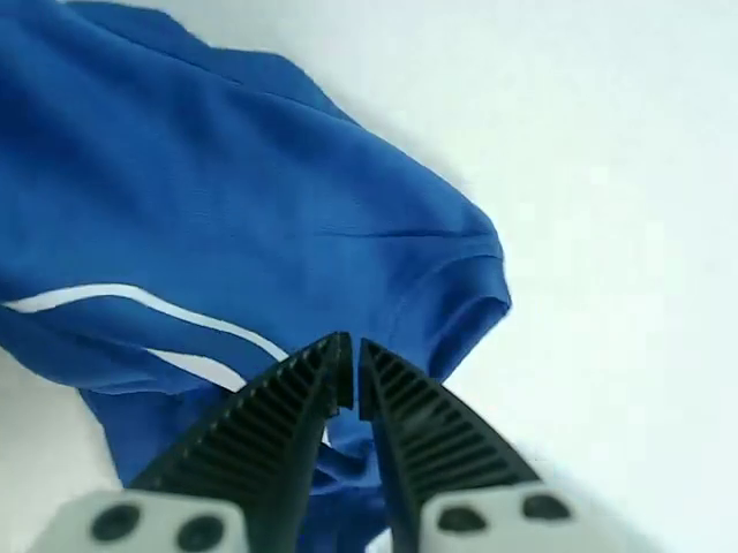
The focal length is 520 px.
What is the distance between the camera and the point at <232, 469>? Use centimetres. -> About 8.7 cm.
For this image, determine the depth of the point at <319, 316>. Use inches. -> About 7.8 in.
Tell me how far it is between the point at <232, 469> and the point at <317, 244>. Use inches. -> About 4.5 in.
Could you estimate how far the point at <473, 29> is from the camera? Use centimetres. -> About 20.6 cm.
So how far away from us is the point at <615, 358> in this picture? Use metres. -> About 0.237 m.
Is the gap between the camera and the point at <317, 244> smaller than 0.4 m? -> Yes.
